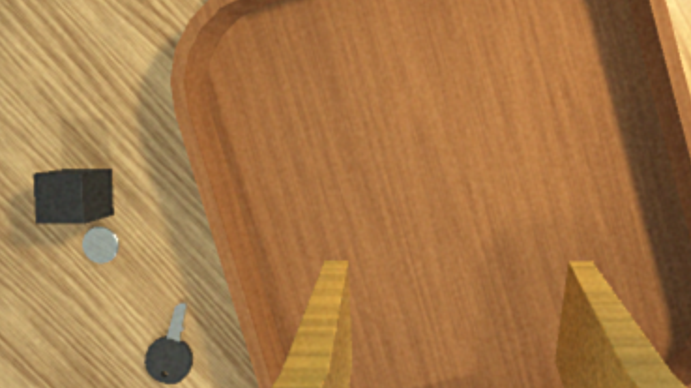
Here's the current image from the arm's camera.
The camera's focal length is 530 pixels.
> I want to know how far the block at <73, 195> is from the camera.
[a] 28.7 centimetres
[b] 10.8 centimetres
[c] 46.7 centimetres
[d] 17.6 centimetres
a
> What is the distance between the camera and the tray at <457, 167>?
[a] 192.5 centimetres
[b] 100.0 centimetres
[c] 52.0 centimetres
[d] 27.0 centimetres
d
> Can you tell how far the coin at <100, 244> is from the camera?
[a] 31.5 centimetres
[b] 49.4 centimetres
a
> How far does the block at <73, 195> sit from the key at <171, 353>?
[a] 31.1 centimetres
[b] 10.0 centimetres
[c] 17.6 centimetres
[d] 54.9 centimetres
b
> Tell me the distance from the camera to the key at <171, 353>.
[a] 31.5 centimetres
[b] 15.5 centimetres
a
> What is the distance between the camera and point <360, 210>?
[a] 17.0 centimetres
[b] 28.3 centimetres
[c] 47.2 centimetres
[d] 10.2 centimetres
b
